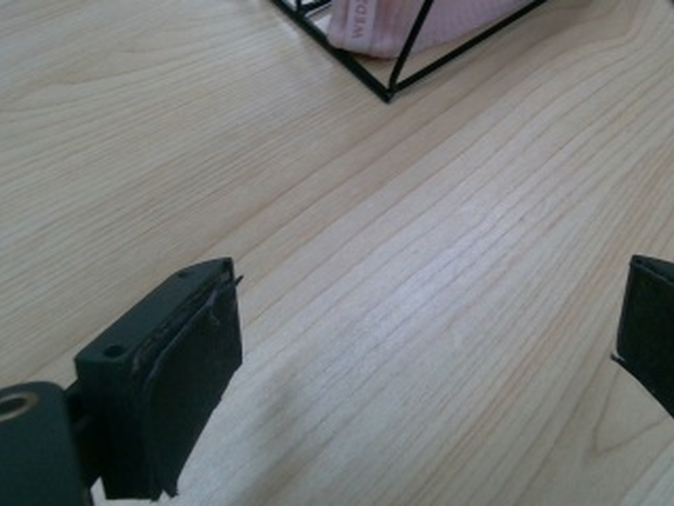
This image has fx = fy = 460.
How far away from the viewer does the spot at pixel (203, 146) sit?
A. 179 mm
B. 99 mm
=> A.
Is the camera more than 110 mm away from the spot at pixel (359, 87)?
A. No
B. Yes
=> B.
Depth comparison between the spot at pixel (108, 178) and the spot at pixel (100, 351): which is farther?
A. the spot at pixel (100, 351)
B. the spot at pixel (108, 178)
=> B.
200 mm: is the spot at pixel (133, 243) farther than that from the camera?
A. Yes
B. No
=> B.
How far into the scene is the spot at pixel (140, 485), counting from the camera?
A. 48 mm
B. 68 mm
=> B.
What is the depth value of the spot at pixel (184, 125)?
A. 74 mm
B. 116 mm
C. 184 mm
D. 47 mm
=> C.
